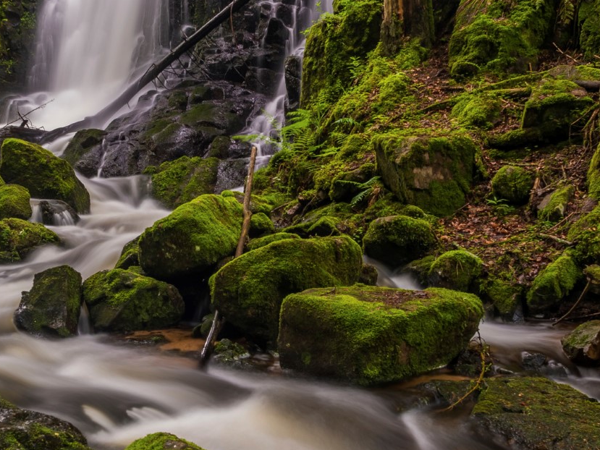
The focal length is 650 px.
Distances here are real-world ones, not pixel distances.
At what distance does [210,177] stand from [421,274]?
685cm

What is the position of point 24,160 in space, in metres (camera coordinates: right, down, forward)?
(-5.57, -1.30, 12.59)

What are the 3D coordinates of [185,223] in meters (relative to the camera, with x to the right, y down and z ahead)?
(-1.32, 0.00, 7.27)

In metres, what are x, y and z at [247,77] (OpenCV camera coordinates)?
(-1.50, -3.89, 17.51)

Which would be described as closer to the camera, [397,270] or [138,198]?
[397,270]

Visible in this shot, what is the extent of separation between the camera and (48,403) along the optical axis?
533 cm

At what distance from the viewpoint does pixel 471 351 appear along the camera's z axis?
5.83 metres

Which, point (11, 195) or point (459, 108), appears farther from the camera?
point (11, 195)

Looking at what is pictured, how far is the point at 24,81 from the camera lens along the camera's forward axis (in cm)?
2102

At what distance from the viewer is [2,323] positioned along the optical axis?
7381 mm

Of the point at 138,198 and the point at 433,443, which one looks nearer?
the point at 433,443

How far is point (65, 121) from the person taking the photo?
1904 centimetres

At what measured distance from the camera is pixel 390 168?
8.32 m

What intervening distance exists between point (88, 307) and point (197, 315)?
1333mm

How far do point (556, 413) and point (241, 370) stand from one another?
105 inches

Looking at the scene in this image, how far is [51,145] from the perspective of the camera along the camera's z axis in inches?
659

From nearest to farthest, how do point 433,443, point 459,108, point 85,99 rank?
point 433,443
point 459,108
point 85,99

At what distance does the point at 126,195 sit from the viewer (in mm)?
13987

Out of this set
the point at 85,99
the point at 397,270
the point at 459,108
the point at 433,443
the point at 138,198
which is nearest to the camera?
the point at 433,443

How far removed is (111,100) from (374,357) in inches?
635

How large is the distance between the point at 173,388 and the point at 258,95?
1246 centimetres

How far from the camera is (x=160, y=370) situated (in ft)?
20.2

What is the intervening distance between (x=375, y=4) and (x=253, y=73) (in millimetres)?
6185
